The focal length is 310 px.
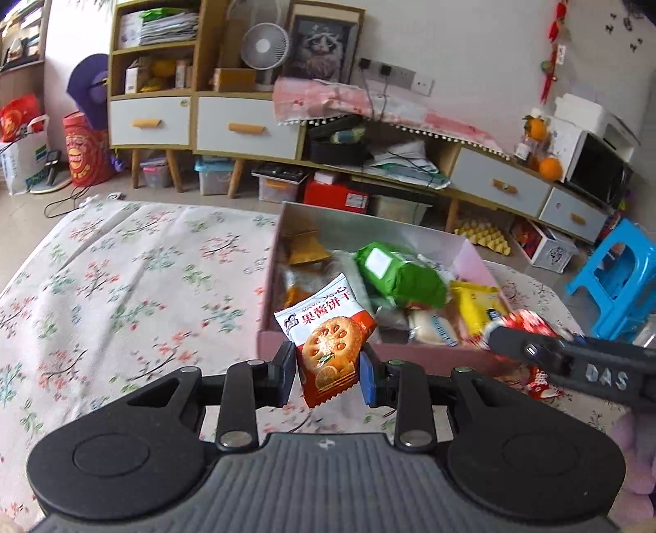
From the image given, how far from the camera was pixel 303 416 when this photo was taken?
0.666 feet

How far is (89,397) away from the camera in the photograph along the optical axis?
16.6 cm

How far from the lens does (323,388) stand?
0.13 metres

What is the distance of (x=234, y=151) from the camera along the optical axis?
957 mm

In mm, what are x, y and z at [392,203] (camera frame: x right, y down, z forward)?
(248, -281, 1091)

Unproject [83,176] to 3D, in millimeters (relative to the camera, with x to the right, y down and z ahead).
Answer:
(-1077, -458, 982)

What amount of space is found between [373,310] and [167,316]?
183 millimetres

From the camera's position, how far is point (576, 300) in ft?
3.41

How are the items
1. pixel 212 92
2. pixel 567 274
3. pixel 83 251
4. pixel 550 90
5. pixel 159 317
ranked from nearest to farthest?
pixel 159 317
pixel 83 251
pixel 212 92
pixel 550 90
pixel 567 274

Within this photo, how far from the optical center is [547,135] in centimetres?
92.1

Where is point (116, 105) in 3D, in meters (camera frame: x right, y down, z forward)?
(-0.775, -0.642, 0.796)

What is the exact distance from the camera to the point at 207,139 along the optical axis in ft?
3.03

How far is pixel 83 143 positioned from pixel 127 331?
1264 mm

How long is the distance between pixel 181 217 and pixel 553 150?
1.38 m

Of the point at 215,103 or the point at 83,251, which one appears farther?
the point at 215,103

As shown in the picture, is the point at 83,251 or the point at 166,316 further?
the point at 83,251

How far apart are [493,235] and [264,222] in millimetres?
1171

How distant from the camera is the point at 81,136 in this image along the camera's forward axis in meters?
0.88

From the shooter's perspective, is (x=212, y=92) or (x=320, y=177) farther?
(x=320, y=177)

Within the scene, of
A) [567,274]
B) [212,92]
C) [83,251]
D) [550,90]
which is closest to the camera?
[83,251]

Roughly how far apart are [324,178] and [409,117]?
0.37 meters

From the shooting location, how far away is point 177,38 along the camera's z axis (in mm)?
672

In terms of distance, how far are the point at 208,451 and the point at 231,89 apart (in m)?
1.05
